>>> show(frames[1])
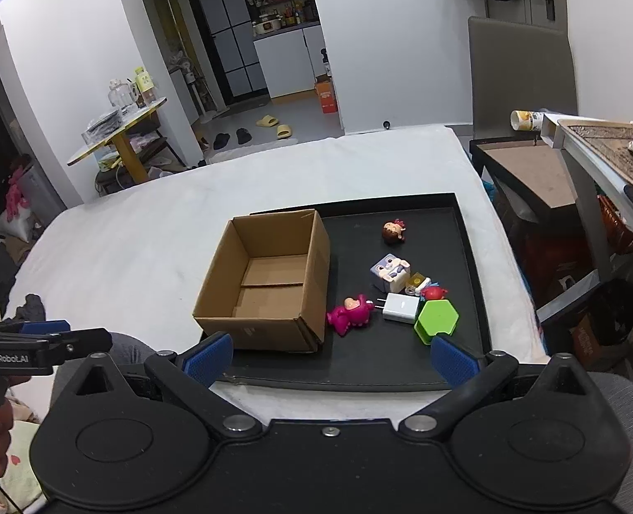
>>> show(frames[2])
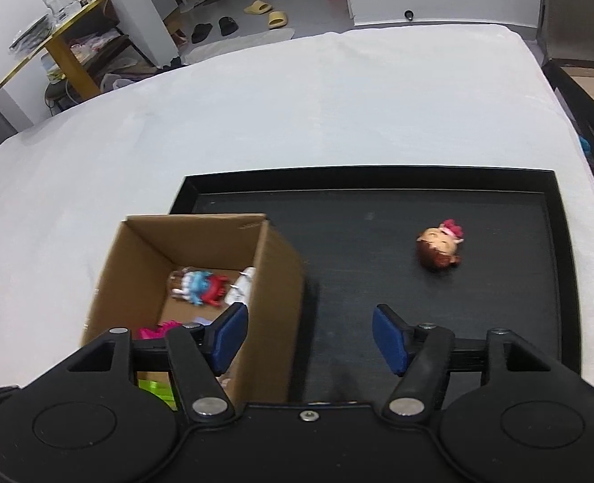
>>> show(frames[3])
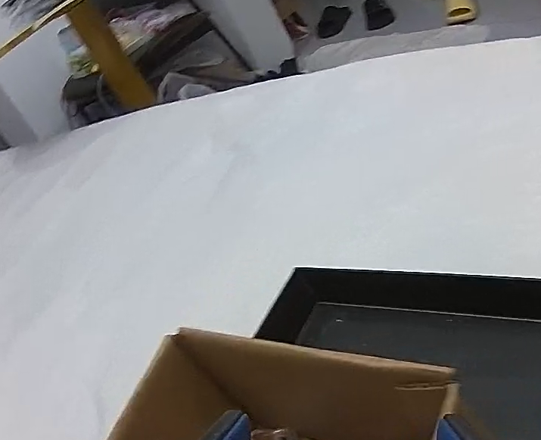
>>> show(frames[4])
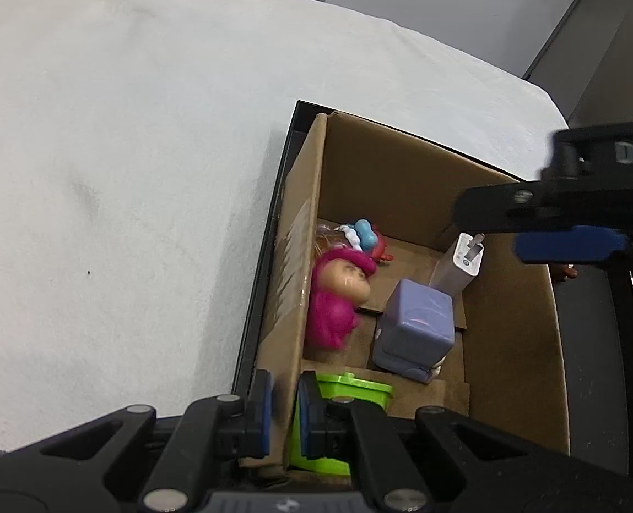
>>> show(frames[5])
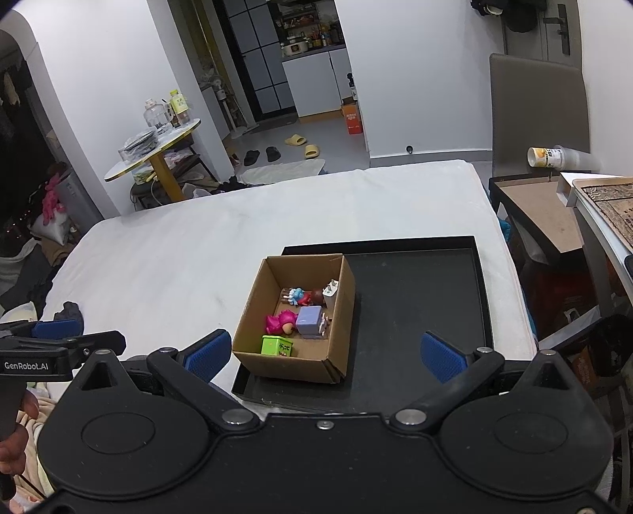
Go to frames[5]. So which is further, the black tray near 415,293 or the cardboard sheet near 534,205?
the cardboard sheet
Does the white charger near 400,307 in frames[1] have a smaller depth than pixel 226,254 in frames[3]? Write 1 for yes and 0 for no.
1
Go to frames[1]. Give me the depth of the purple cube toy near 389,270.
42.0 cm
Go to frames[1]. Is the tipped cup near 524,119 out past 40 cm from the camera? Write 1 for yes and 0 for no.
1
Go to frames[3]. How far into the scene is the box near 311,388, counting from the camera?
24.9 cm
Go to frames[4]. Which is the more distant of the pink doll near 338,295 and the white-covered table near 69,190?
the white-covered table
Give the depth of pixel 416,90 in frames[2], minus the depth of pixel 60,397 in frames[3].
-8.1 cm
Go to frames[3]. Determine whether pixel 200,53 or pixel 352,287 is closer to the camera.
pixel 352,287
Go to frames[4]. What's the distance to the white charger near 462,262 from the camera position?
25.5 cm
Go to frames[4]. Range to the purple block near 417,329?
22.2 cm
